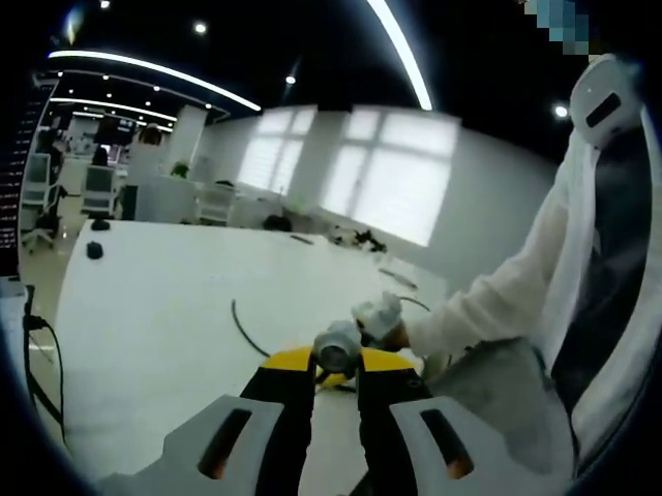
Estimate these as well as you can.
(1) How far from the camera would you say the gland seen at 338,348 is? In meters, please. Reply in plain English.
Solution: 0.1 m.
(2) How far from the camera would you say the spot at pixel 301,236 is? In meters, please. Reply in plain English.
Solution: 1.7 m.
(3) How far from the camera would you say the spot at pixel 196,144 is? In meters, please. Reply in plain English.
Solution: 4.3 m.
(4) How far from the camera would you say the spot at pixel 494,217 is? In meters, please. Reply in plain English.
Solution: 2.0 m.
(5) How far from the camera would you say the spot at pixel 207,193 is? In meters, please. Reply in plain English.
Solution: 2.7 m.
